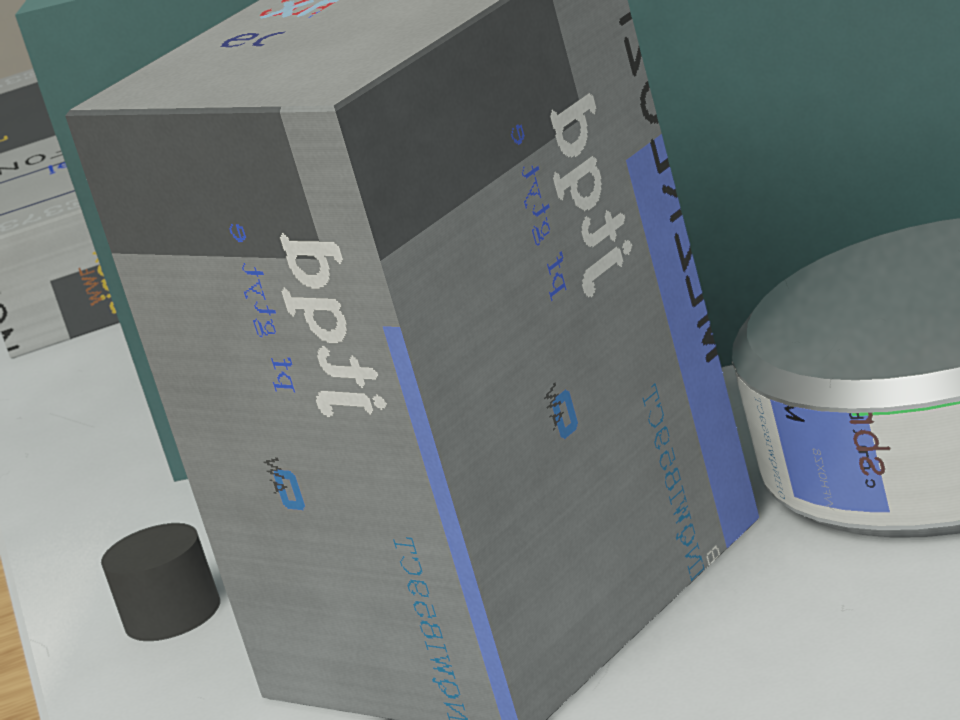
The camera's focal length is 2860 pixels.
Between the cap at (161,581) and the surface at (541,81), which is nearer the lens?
surface at (541,81)
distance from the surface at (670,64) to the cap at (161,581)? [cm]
16.0
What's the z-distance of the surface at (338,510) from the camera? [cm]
53.1
